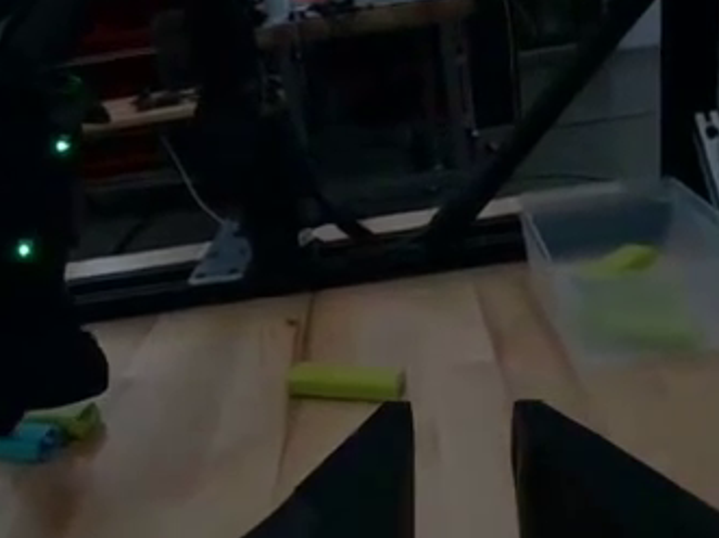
**Question:** Please say if the yellow-green block seen at (318, 380) is on the left or right of the tool.
**Answer:** Hmm, left.

**Question:** What's the approach-axis offset to the yellow-green block seen at (318, 380) from the fingertips?
**Answer:** It's 31.9 cm.

